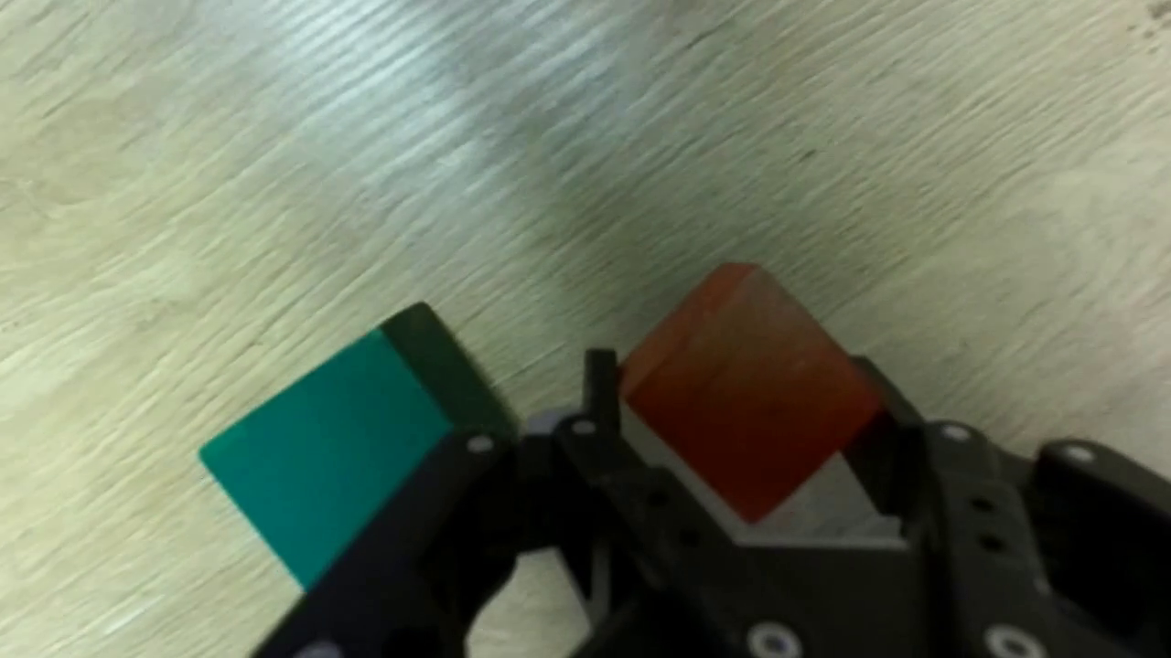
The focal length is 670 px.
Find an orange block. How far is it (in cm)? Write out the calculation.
Location: (746, 387)
Edges: (673, 312), (820, 466)
Span in pixels = √((820 − 673)² + (466 − 312)²) = 213 px
Physical span ≈ 4.6 cm
Depth = focal length × physical span / span in pixels = 670 × 4.6 / 213 = 14.5 cm
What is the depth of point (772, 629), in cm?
7.1
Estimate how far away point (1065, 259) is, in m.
0.203
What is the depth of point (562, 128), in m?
0.189
